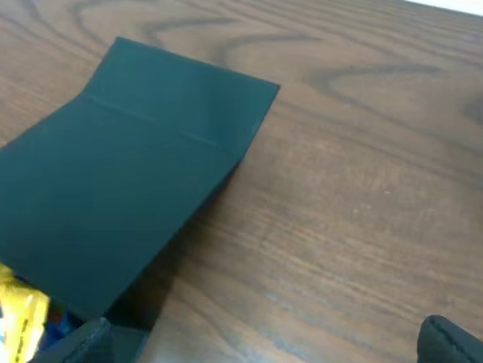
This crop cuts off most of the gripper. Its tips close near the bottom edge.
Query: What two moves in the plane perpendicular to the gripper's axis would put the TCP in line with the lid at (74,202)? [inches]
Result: 6.0 inches to the left; 3.2 inches down.
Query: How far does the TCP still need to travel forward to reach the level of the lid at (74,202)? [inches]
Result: Roughly 9.6 inches.
